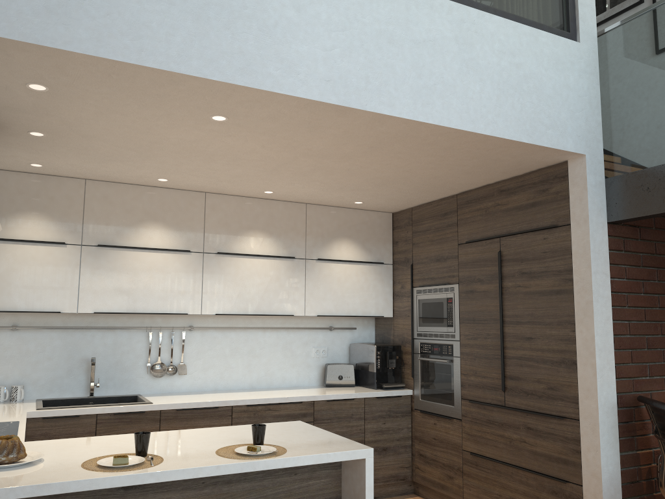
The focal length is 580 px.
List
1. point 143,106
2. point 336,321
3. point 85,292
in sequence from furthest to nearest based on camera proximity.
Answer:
point 336,321 > point 85,292 > point 143,106

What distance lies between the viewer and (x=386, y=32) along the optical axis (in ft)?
9.31

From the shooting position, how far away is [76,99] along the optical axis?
2.63 meters

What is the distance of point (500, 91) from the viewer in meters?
3.15

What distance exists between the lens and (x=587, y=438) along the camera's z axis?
3.28m

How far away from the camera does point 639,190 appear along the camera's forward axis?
3.26m

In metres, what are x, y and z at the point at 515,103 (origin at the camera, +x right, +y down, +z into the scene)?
(1.02, -0.81, 3.19)

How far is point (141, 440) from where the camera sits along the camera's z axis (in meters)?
2.34

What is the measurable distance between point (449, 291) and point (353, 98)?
221 cm

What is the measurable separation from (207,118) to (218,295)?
1880 millimetres

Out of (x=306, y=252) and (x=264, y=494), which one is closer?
(x=264, y=494)

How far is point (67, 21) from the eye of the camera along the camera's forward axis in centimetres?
216

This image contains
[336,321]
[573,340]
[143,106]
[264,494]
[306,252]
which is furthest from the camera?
[336,321]

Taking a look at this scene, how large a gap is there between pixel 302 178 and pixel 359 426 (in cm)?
202

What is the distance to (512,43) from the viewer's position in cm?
323

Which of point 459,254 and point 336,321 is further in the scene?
point 336,321

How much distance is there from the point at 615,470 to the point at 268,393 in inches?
96.4

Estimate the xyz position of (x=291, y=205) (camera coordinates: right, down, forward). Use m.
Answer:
(-0.34, -0.36, 4.79)

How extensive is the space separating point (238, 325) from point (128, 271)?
1.06m

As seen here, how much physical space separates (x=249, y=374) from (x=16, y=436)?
2599 mm

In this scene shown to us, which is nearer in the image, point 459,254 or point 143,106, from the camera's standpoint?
point 143,106

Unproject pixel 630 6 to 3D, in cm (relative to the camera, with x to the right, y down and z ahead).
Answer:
(244, -199, 472)

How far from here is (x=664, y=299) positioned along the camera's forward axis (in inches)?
142
